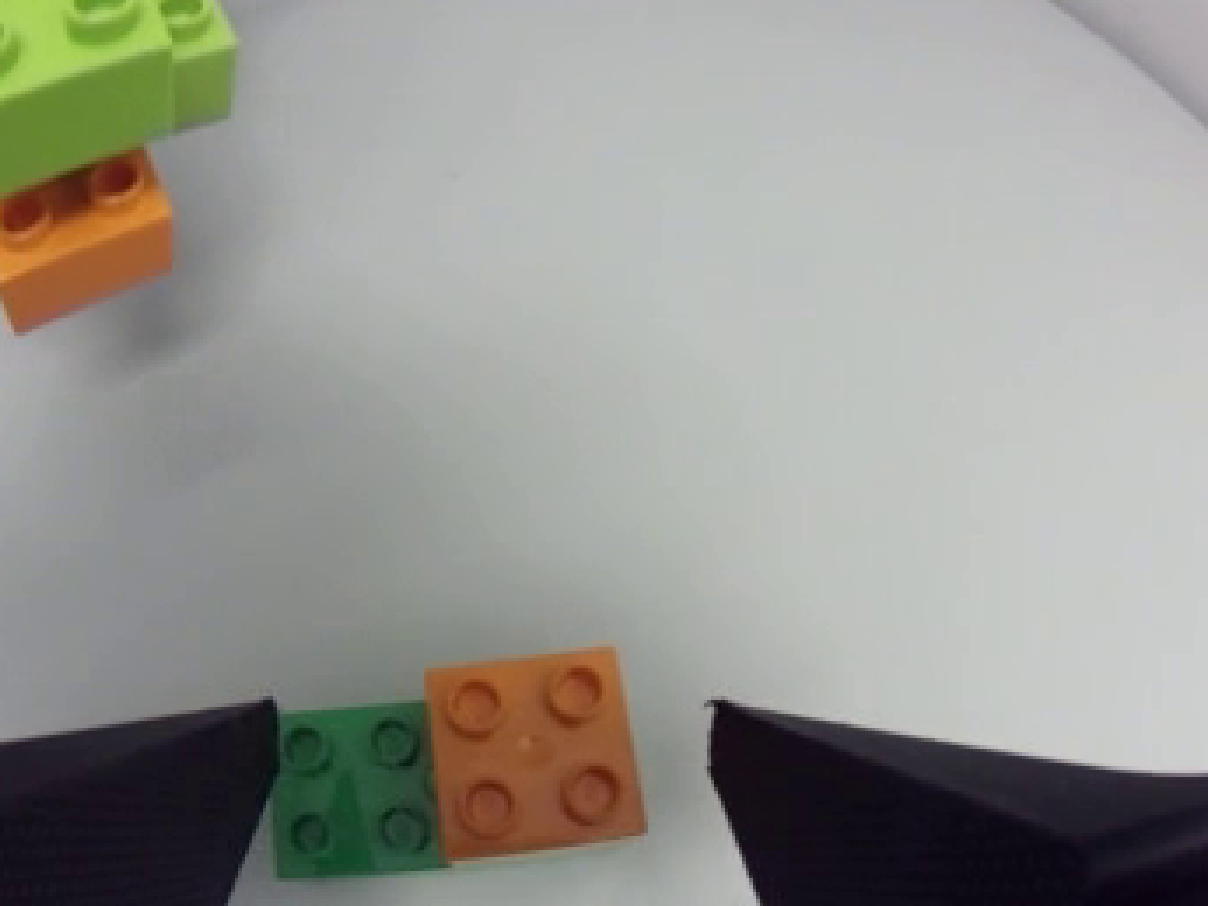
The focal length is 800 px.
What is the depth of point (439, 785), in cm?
11.8
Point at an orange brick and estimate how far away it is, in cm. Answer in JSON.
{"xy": [523, 715], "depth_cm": 12.3}
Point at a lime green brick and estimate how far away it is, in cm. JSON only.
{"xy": [204, 47], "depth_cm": 9.9}
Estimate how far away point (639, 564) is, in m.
0.177
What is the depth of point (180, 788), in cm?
8.4
